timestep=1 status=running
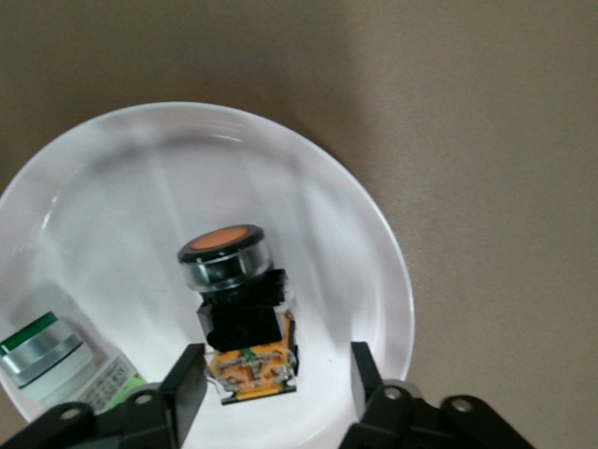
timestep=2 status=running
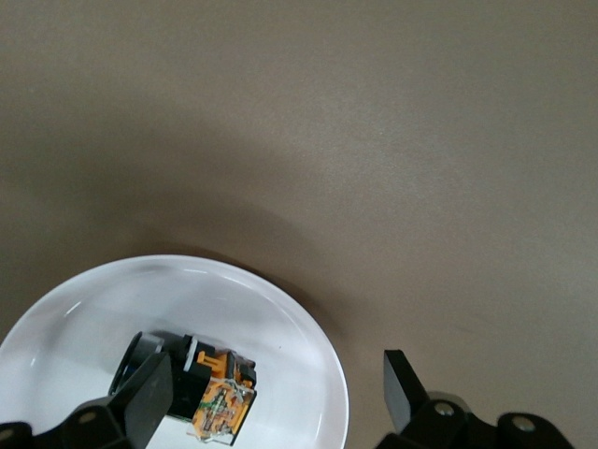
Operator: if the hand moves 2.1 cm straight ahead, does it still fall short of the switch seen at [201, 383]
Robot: No.
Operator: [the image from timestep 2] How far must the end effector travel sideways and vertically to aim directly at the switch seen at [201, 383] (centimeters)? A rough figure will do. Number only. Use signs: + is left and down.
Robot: (4, 2)
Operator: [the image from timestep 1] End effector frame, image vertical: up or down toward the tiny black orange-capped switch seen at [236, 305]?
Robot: up
